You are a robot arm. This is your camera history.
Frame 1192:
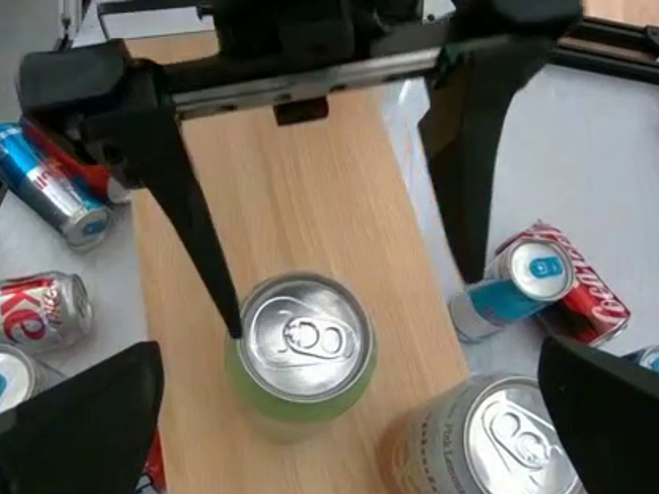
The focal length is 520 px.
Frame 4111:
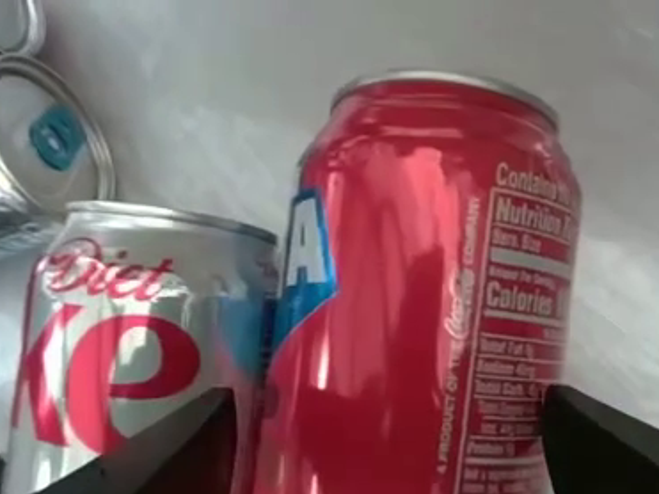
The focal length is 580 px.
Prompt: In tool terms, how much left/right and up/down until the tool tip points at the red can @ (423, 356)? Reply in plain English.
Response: Shift 0.1 in to the right and 0.7 in up.

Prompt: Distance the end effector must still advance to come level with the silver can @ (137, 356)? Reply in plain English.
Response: 0.5 in more.

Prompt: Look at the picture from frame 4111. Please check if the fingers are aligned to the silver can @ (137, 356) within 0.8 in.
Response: no

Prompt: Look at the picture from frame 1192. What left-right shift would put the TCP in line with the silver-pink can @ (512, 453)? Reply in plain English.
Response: 2.7 in to the right or so.

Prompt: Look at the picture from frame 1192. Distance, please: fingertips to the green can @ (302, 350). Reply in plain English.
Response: 3.6 in away.

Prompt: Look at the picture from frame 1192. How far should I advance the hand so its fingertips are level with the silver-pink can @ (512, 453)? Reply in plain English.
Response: That'd be 2.6 in.

